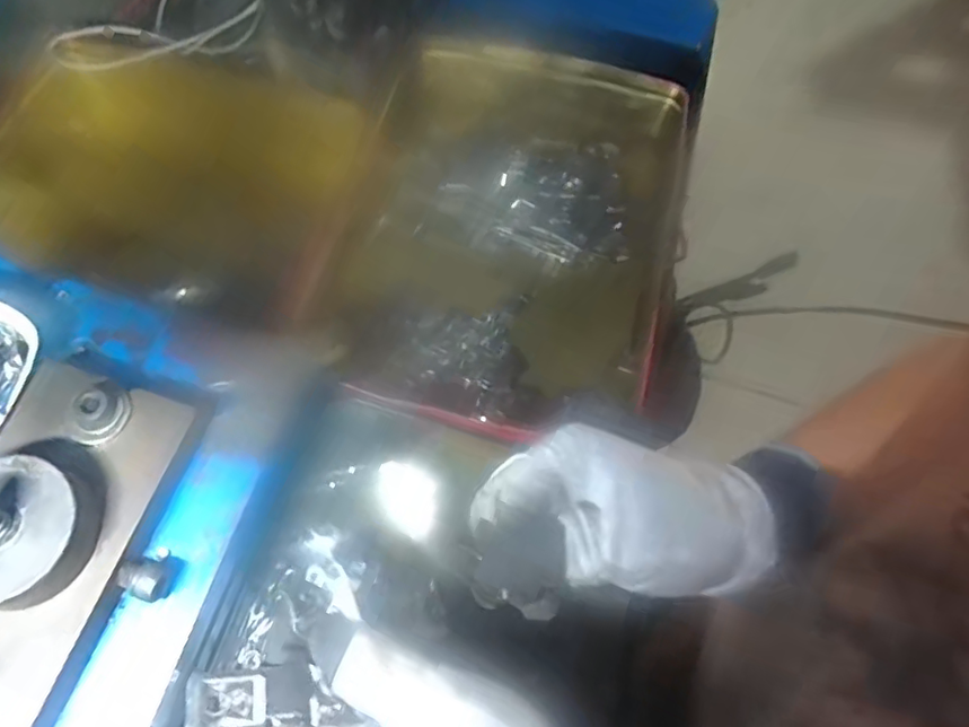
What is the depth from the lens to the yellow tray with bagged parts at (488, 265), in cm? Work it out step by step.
Opposite edges: (563, 55), (465, 428)
Physical size across the view ≈ 28.1 cm
Size in the image = sqrt((563 - 465)^2 + (428 - 55)^2) = 386 px
Focal length ≈ 650 px
Distance from the camera = focal length * physical size / size in the image = 650 * 28.1 / 386 = 47.3 cm
